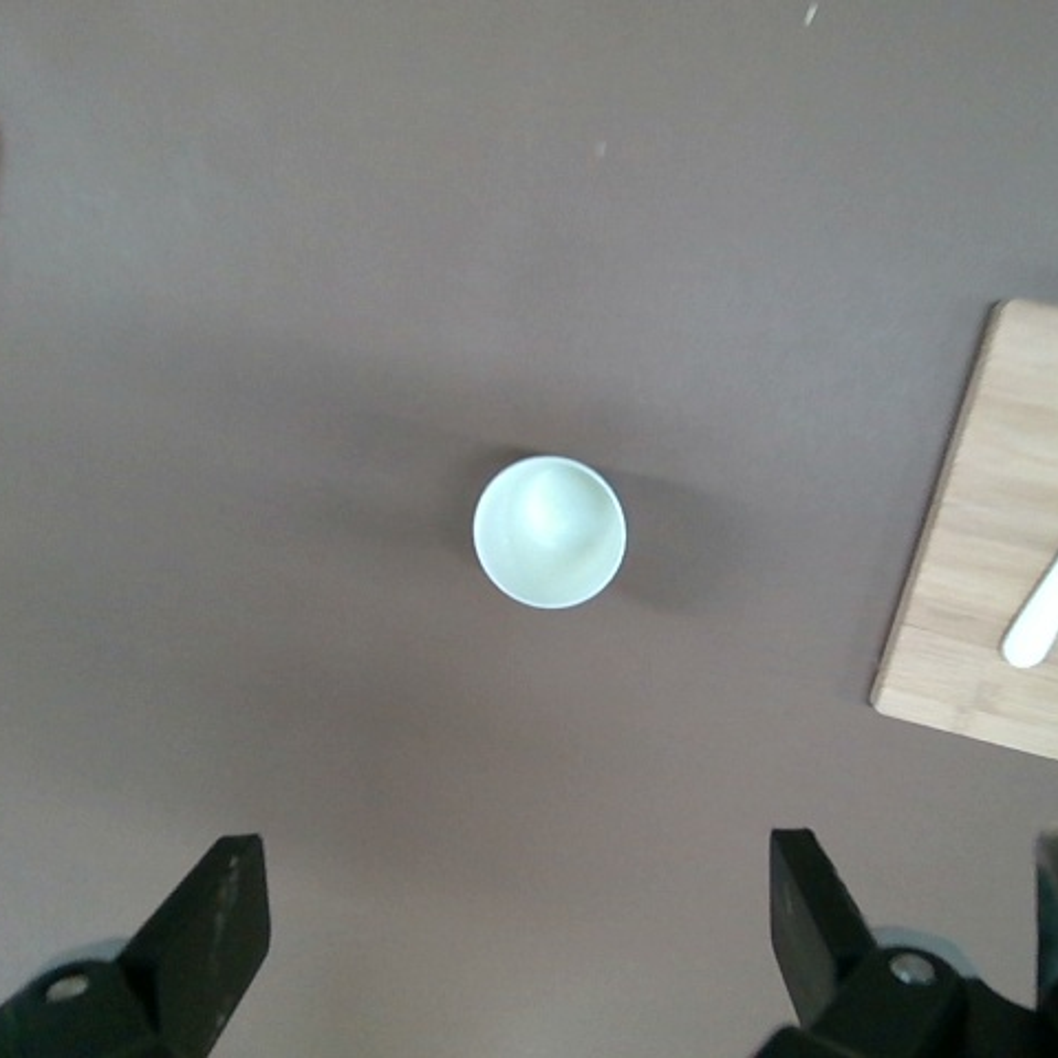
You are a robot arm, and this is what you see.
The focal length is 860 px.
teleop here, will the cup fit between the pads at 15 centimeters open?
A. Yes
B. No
A
